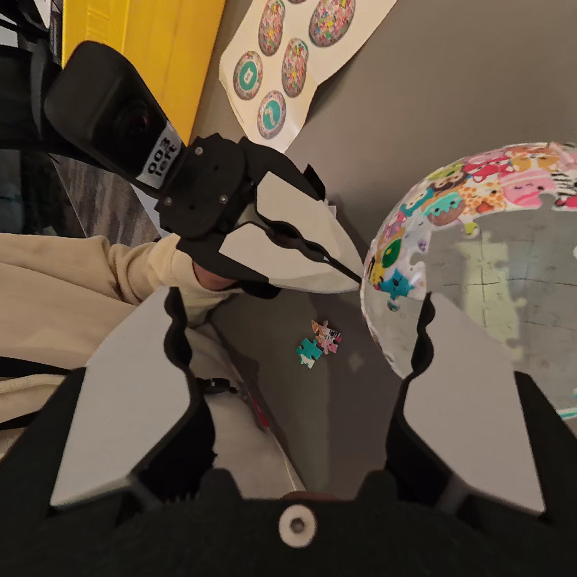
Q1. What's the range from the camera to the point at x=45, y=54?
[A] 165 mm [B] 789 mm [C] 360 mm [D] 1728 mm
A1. [B] 789 mm

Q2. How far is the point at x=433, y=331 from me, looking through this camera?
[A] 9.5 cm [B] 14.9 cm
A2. [A] 9.5 cm

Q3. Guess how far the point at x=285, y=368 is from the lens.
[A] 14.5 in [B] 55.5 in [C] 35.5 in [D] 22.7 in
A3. [A] 14.5 in

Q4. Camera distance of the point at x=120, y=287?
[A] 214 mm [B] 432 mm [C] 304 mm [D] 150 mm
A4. [B] 432 mm

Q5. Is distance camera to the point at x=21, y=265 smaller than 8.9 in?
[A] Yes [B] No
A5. [B] No

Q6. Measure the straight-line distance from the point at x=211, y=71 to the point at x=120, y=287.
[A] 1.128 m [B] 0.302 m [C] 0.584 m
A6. [B] 0.302 m

